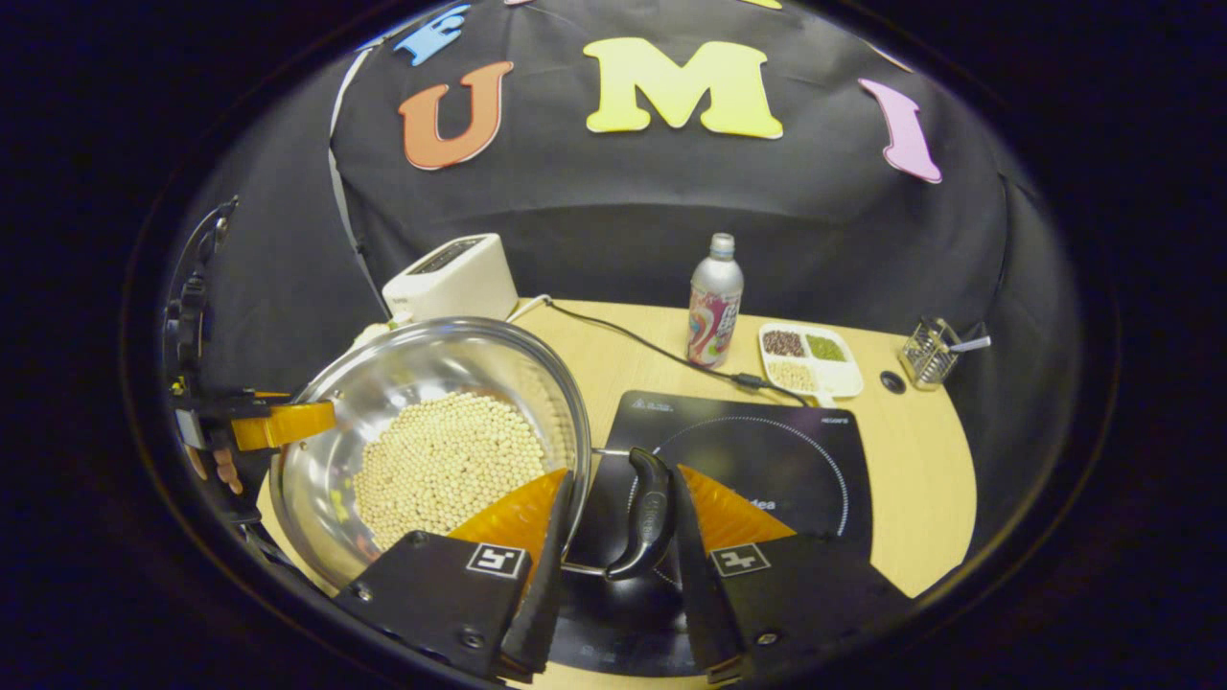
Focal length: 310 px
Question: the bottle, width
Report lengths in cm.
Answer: approximately 6.5 cm

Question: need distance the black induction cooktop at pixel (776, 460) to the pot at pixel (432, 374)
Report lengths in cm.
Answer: approximately 33.1 cm

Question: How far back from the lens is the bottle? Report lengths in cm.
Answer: approximately 35.9 cm

